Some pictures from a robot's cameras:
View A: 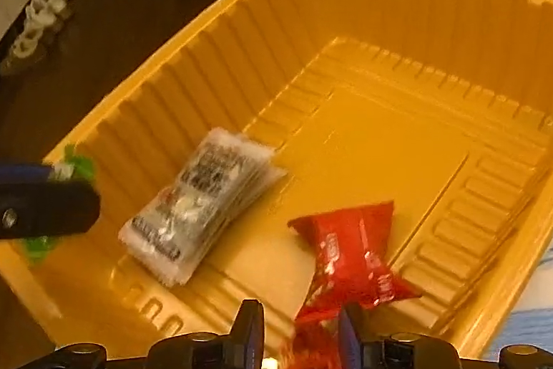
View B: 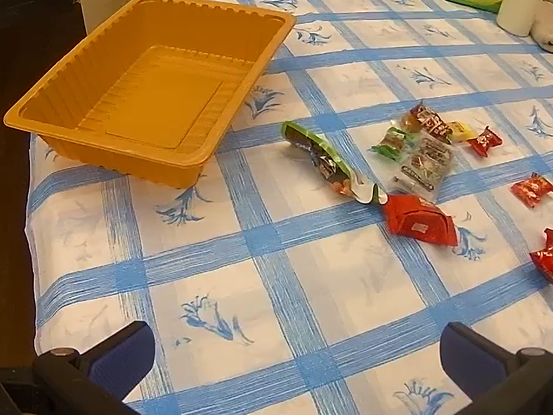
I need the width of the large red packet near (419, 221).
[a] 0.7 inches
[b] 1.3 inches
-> b
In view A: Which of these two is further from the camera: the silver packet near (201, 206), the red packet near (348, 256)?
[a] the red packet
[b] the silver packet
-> b
